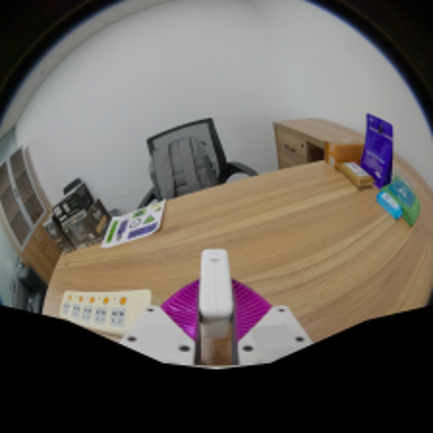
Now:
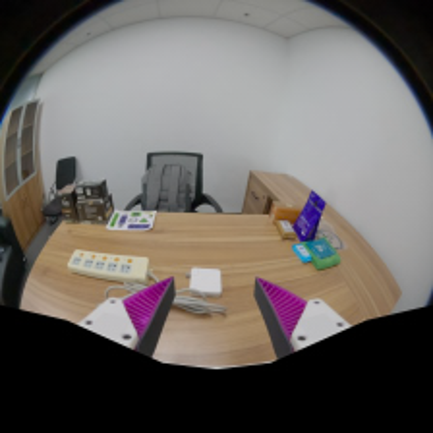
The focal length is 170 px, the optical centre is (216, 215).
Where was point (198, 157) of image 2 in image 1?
[207, 123]
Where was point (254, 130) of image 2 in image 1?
[259, 81]
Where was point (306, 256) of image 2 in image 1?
[396, 208]
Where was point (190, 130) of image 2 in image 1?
[189, 102]
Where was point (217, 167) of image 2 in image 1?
[235, 131]
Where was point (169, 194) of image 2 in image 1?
[185, 175]
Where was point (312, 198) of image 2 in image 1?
[371, 123]
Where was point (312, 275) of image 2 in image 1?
[409, 236]
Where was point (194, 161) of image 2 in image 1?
[204, 128]
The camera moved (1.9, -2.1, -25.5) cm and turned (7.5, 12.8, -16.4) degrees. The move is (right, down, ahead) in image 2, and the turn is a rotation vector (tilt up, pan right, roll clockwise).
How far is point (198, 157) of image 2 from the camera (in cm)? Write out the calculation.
Match in image 1: (207, 123)
Lens distortion: too large to triangulate
Depth ≈ 117.8 cm
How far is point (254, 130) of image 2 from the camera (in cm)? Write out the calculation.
Match in image 1: (259, 81)
Lens distortion: too large to triangulate
Depth ≈ 161.0 cm
